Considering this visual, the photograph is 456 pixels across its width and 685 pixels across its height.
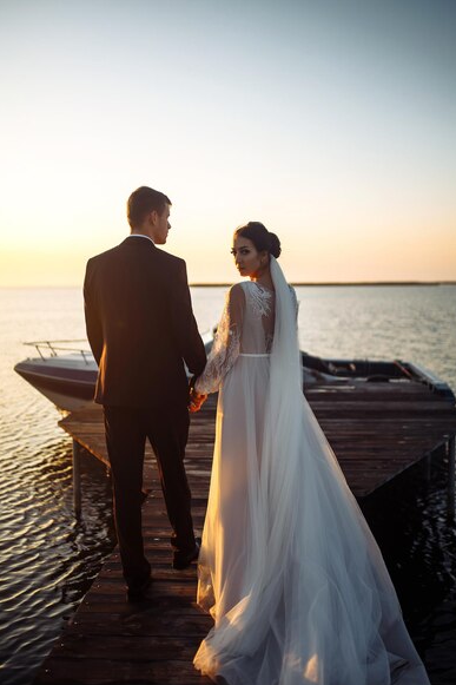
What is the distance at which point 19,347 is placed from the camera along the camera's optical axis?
43.8 meters

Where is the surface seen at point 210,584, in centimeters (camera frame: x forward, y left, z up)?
(404, 13, -182)

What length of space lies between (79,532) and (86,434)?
1.84 m

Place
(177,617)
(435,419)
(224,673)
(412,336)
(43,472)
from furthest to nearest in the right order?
1. (412,336)
2. (43,472)
3. (435,419)
4. (177,617)
5. (224,673)

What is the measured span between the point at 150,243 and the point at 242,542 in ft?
7.13

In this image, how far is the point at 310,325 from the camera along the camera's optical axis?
72.5m

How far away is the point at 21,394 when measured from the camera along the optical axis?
23.0 m

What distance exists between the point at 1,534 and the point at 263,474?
724 centimetres

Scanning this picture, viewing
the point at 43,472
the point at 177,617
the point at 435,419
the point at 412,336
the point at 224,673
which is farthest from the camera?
the point at 412,336

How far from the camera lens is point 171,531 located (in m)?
5.45

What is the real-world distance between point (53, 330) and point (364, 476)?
198 ft

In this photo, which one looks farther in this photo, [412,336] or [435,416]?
[412,336]

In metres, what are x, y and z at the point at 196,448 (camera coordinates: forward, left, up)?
(8.73, 0.52, -1.72)

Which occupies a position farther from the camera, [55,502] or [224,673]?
[55,502]

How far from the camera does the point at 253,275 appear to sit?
13.2 ft

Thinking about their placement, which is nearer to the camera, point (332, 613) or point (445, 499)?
point (332, 613)

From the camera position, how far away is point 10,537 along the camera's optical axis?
9.13 metres

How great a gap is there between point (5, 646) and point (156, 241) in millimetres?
5196

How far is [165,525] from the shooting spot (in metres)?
5.63

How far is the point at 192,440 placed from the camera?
30.1ft

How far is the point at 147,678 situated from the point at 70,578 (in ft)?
16.9

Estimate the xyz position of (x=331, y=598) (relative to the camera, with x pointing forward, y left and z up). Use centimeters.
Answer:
(331, -64, -158)

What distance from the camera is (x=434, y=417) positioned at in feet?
33.5
